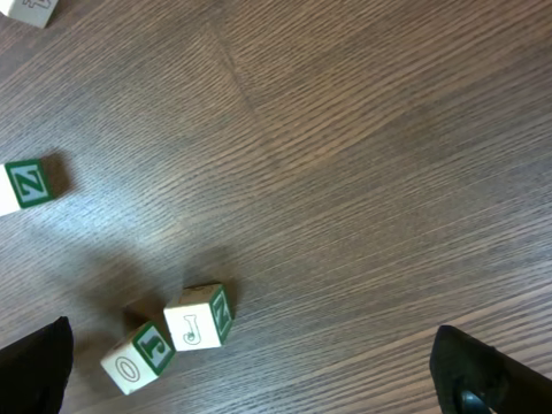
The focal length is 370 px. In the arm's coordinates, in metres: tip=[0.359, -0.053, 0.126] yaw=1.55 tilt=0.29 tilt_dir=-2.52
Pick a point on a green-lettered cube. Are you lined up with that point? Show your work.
Green-lettered cube: pixel (10, 189)
Where the gripper would land: (292, 220)
Offset right in the image ≈ -0.169 m
Offset up in the image ≈ 0.017 m
Image right, in the arm's axes = (cos(yaw), sin(yaw)) = (cos(1.55), sin(1.55)) = (0.021, 1.000)
Image up, in the arm's axes = (-sin(yaw), cos(yaw)) = (-1.000, 0.021)
Move = offset right × image right + offset up × image up = -0.169 × (0.021, 1.000) + 0.017 × (-1.000, 0.021) = (-0.021, -0.169) m
Goal = tip + move = (0.359, -0.053) + (-0.021, -0.169) = (0.338, -0.222) m
Length of the move = √((-0.021)² + (-0.169)²) = 0.170 m
Lined up (within 0.02 m)? 0.170 ≥ 0.02, so no
